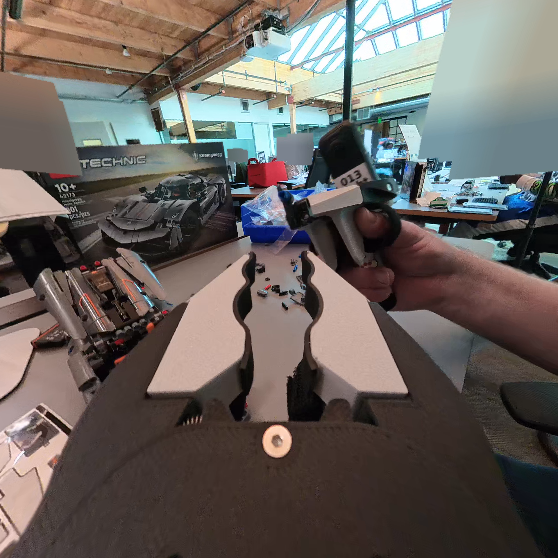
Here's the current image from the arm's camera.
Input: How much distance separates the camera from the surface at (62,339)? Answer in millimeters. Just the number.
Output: 330
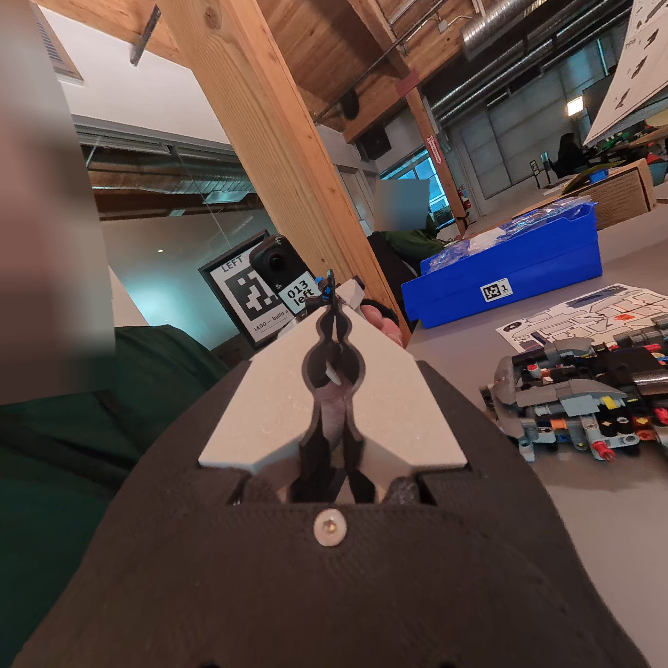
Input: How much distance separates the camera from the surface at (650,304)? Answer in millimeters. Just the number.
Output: 295
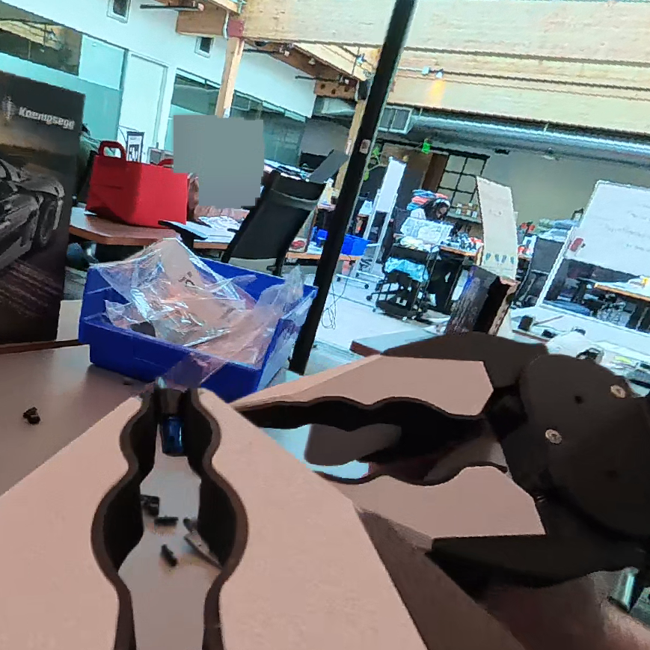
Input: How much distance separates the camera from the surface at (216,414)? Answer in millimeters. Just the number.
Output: 117
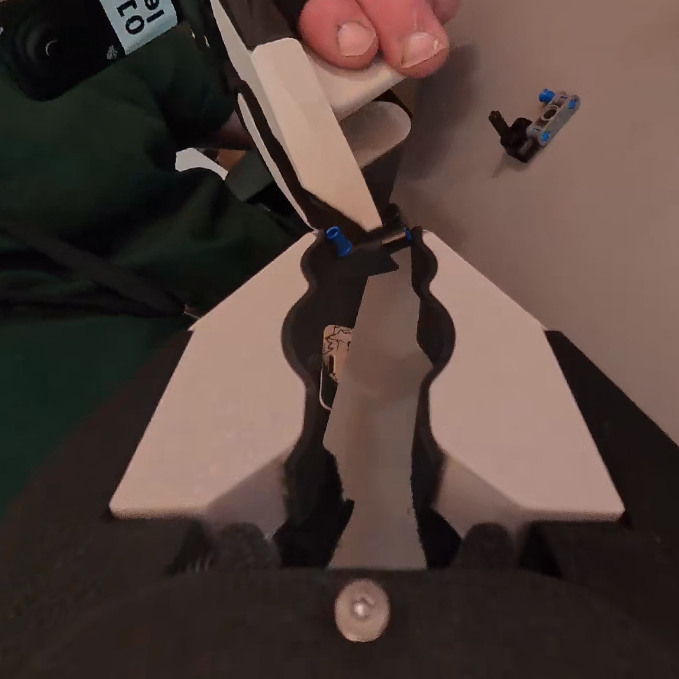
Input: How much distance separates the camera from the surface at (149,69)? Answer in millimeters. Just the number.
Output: 349
